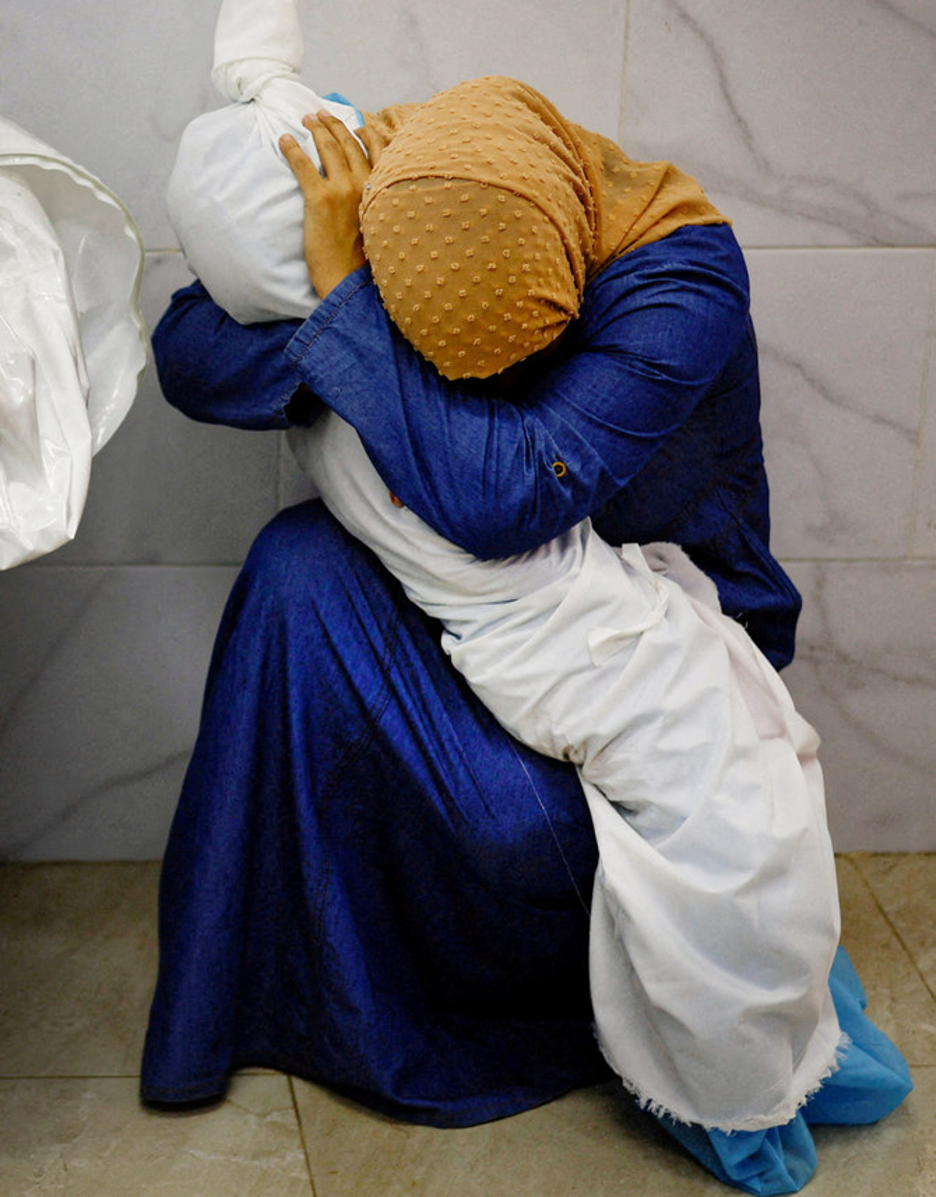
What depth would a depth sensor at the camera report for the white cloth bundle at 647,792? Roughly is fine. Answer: It's about 1.7 m away.
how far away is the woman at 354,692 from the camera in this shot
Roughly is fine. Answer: 1.8 m or so.
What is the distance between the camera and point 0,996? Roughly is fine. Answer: Maybe 2.0 m.
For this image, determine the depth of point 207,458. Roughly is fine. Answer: Close to 2.1 m.
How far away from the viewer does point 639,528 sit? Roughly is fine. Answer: Close to 1.9 m.
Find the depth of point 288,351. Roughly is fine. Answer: Maybe 1.7 m.
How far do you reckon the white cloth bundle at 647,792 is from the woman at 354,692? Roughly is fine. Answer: It's about 0.3 m.
